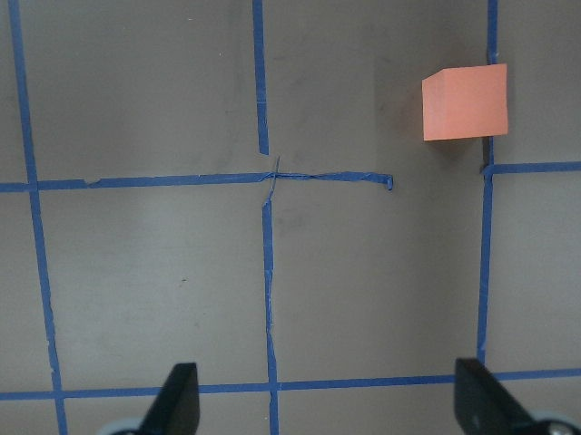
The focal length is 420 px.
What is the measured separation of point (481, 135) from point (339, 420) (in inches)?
13.74

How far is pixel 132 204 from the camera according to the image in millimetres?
445

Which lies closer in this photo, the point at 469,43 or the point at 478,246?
the point at 469,43

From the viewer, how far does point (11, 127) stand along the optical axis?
0.431 meters

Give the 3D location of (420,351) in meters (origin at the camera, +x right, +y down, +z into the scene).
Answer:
(0.146, 0.150, 0.478)

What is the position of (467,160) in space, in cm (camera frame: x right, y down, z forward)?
(18.5, -6.2, 44.6)

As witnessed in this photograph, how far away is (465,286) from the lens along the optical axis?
46.7 centimetres

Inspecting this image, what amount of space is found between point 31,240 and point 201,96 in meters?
0.239

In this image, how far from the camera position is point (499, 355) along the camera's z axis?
0.481m

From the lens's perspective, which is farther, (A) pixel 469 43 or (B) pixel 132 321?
(B) pixel 132 321

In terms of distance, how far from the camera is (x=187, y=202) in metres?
0.446

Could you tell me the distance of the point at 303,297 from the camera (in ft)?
1.526

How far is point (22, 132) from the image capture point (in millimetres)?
432

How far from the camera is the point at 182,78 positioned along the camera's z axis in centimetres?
42.6

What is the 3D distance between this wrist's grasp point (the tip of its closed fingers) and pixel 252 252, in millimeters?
301

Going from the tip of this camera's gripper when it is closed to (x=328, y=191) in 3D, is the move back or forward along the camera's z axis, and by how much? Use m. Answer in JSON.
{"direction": "forward", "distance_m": 0.287}

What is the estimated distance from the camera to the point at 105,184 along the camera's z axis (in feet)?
1.448

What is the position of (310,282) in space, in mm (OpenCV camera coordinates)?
(21, 70, 463)

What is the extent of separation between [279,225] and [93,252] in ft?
0.660

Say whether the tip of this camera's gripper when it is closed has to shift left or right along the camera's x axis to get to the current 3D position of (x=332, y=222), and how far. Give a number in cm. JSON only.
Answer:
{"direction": "right", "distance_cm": 3.2}

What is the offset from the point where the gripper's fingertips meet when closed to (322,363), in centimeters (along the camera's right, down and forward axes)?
(2.3, 10.7, 31.7)

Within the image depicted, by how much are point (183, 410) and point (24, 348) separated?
17.34 inches

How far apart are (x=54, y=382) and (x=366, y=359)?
1.159 feet

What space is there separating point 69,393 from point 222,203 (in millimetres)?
282
